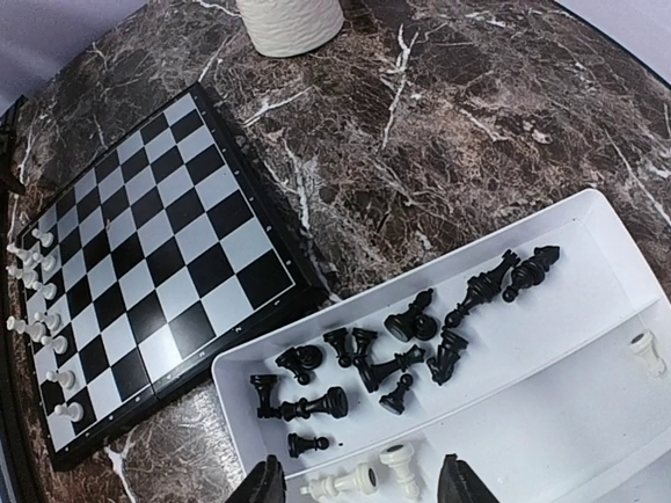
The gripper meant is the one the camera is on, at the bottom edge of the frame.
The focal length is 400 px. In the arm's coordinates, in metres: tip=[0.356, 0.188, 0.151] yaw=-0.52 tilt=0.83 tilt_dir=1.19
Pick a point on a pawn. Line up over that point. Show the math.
Pawn: pixel (392, 402)
Spot straight below the gripper: (396, 450)
Error right in the picture ≈ -0.002 m
Error up in the picture ≈ 0.028 m
Picture right, in the arm's axes = (cos(yaw), sin(yaw)) = (cos(-0.52), sin(-0.52)) = (0.868, -0.497)
Picture up, in the arm's axes = (-sin(yaw), cos(yaw)) = (0.497, 0.868)
Move = error right × picture right + error up × picture up = -0.002 × (0.868, -0.497) + 0.028 × (0.497, 0.868) = (0.012, 0.025) m
Target = tip + move = (0.356, 0.188) + (0.012, 0.025) = (0.368, 0.213) m
Length of the move = √(0.012² + 0.025²) = 0.028 m
Lined up already (within 0.02 m)? 0.028 ≥ 0.02, so no
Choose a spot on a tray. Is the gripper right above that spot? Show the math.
Tray: pixel (606, 454)
Spot straight below the gripper: (396, 450)
Error right in the picture ≈ 0.129 m
Error up in the picture ≈ -0.015 m
Picture right, in the arm's axes = (cos(yaw), sin(yaw)) = (cos(-0.52), sin(-0.52)) = (0.868, -0.497)
Picture up, in the arm's axes = (-sin(yaw), cos(yaw)) = (0.497, 0.868)
Move = error right × picture right + error up × picture up = 0.129 × (0.868, -0.497) + (-0.015) × (0.497, 0.868) = (0.105, -0.077) m
Target = tip + move = (0.356, 0.188) + (0.105, -0.077) = (0.461, 0.111) m
Length of the move = √(0.105² + (-0.077)²) = 0.130 m
Lined up (within 0.02 m)? 0.130 ≥ 0.02, so no
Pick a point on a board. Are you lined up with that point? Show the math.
Board: pixel (179, 265)
Spot straight below the gripper: (396, 450)
Error right in the picture ≈ -0.158 m
Error up in the picture ≈ 0.124 m
Picture right, in the arm's axes = (cos(yaw), sin(yaw)) = (cos(-0.52), sin(-0.52)) = (0.868, -0.497)
Picture up, in the arm's axes = (-sin(yaw), cos(yaw)) = (0.497, 0.868)
Move = error right × picture right + error up × picture up = -0.158 × (0.868, -0.497) + 0.124 × (0.497, 0.868) = (-0.076, 0.186) m
Target = tip + move = (0.356, 0.188) + (-0.076, 0.186) = (0.280, 0.374) m
Length of the move = √((-0.076)² + 0.186²) = 0.201 m
Lined up (within 0.02 m)? 0.201 ≥ 0.02, so no
